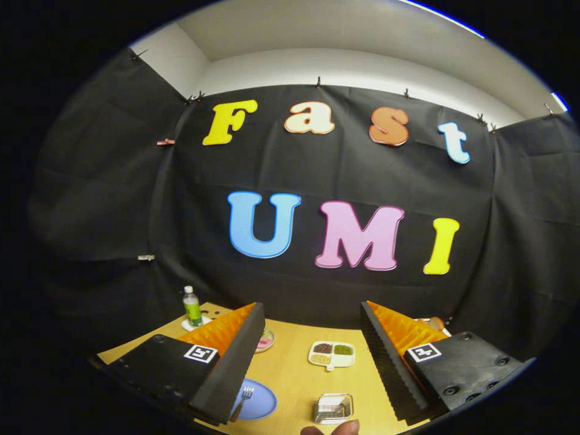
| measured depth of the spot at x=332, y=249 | 793 millimeters. |
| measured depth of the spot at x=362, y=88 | 801 millimeters. |
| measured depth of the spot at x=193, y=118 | 1015 millimeters. |
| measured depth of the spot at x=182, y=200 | 984 millimeters. |
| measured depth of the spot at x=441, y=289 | 689 millimeters. |
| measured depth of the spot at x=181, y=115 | 1044 millimeters. |
